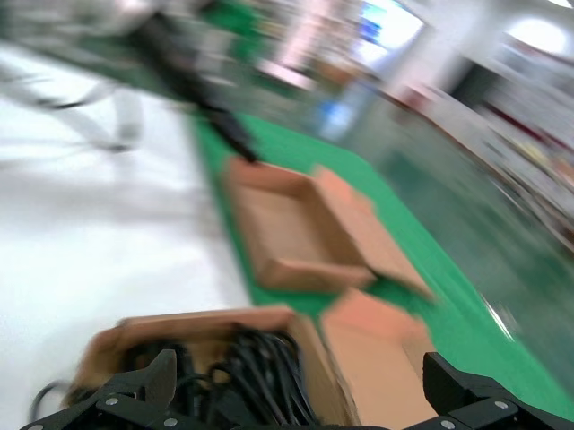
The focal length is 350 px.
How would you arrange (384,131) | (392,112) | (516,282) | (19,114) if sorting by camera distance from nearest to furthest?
(19,114) < (516,282) < (384,131) < (392,112)

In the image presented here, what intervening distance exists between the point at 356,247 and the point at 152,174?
35.1 cm

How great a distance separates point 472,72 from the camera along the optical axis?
5.355m

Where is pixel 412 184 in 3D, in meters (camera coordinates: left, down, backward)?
(-1.330, -0.351, -3.784)

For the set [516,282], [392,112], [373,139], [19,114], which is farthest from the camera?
[392,112]

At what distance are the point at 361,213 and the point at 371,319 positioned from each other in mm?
290

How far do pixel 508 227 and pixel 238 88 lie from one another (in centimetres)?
340.1

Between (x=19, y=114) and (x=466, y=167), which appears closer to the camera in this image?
(x=19, y=114)

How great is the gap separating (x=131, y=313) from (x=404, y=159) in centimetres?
443.6

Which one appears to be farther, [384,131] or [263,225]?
[384,131]

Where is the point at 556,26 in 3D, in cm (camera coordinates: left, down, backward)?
(-385.9, -274.5, -501.5)

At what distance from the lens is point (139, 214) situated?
48.2cm

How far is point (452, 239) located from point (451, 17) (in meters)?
3.921

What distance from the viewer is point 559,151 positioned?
4.905 m

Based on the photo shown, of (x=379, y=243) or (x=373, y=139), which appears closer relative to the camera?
(x=379, y=243)

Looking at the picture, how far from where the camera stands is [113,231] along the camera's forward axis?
1.432ft

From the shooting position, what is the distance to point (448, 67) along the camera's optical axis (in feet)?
17.632

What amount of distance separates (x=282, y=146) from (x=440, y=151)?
5.116 meters

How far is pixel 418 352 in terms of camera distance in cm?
50.1

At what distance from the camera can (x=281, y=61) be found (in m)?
4.626

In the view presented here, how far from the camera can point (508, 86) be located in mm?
5323

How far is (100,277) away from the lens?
378 mm

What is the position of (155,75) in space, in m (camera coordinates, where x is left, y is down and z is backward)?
(0.163, -0.173, -0.428)
